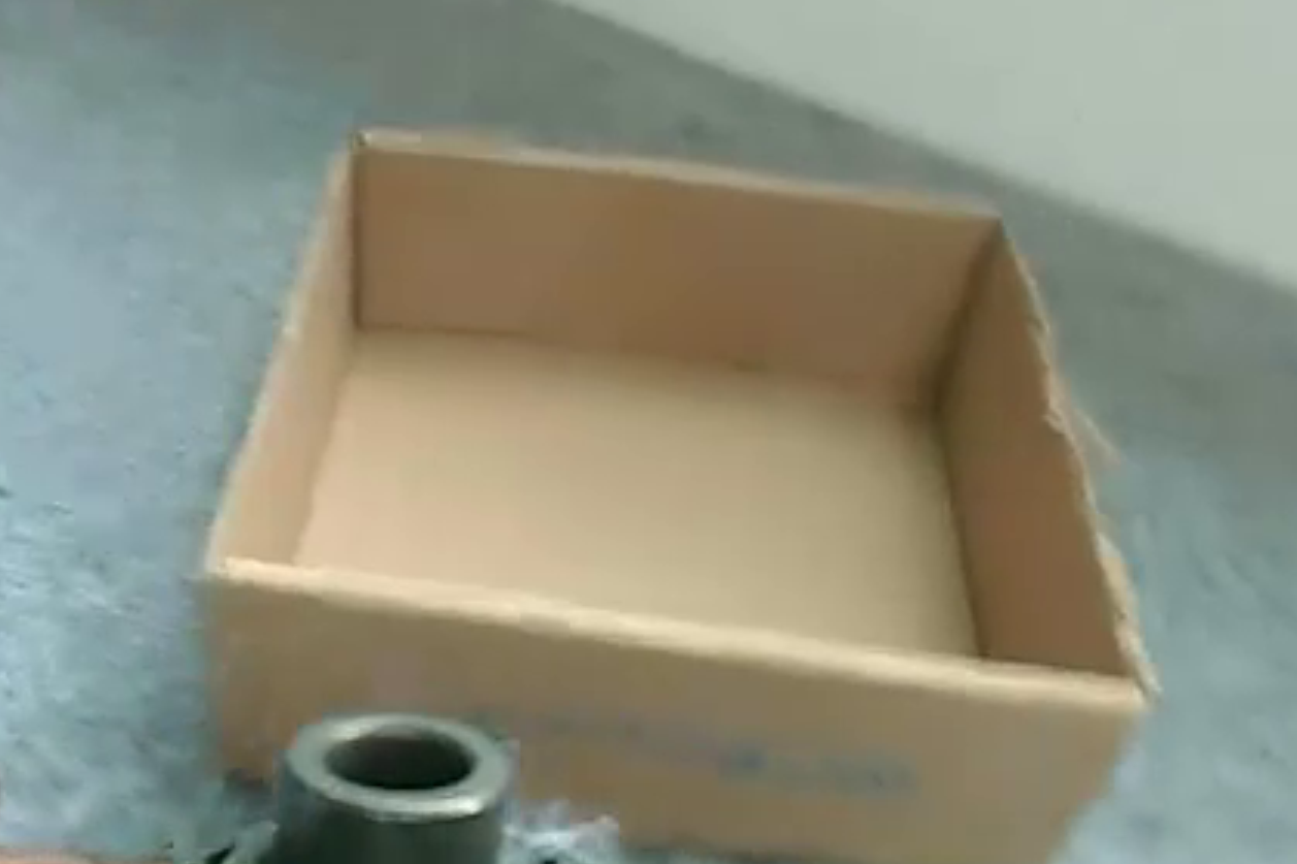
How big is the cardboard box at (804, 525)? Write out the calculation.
True size ≈ 15.8 cm
Edges: (245, 441), (1117, 573)
Size in the image = √((1117 − 245)² + (573 − 441)²) = 882 px
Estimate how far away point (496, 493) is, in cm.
32.5
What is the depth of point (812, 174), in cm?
43.9
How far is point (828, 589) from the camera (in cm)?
31.1
